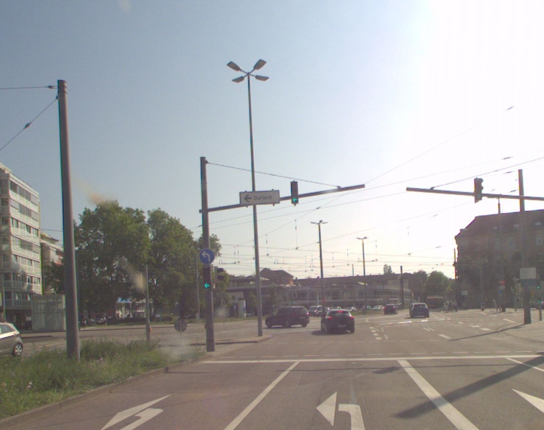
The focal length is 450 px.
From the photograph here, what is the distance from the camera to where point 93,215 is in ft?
235

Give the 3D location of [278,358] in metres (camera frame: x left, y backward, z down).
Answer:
(-0.20, -13.35, 4.35)

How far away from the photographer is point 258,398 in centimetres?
733

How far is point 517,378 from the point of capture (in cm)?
858

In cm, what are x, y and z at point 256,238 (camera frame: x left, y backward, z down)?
(82, -2467, 134)

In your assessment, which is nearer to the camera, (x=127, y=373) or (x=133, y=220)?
(x=127, y=373)

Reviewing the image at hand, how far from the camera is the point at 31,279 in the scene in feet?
246

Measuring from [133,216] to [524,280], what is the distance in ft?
221

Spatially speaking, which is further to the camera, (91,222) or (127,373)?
(91,222)

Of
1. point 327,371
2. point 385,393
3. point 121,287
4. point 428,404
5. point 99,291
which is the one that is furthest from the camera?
point 121,287

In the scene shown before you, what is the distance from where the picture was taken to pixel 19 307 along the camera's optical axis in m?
68.9

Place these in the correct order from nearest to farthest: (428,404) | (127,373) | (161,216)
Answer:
(428,404)
(127,373)
(161,216)

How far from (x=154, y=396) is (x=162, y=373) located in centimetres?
316

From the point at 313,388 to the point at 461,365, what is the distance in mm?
4875

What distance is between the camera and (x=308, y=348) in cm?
1655

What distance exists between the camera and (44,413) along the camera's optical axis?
255 inches

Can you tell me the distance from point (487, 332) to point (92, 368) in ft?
69.4

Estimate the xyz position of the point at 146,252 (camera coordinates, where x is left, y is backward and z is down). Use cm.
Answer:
(1973, -7275, 614)

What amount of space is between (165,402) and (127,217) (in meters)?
66.0

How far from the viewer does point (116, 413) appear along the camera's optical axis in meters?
6.60

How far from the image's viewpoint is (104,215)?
2835 inches

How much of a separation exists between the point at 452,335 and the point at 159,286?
62.6 m

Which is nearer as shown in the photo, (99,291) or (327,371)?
(327,371)
